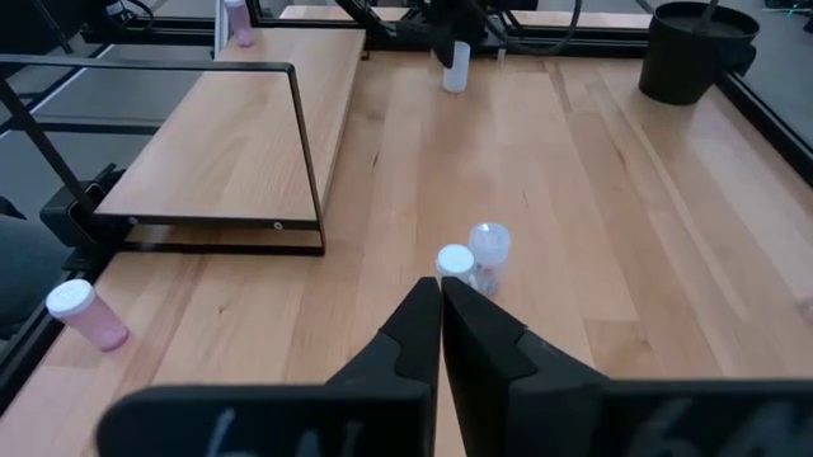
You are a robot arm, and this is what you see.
Q: Considering only horizontal position, should the pinkish bottle at [238, 23] be moved right or left to be centred in the frame?
A: Right
Q: The pinkish bottle at [238, 23] remains still. In the picture, must the pink bottle at [74, 305] travel down or up to get to it?
A: Up
Q: left or right: which way must the pink bottle at [74, 305] shift to be centred horizontally in the frame?
A: Right
Q: With the camera as the reference point, is the pink bottle at [74, 305] farther or closer than the pinkish bottle at [238, 23]?
A: Closer
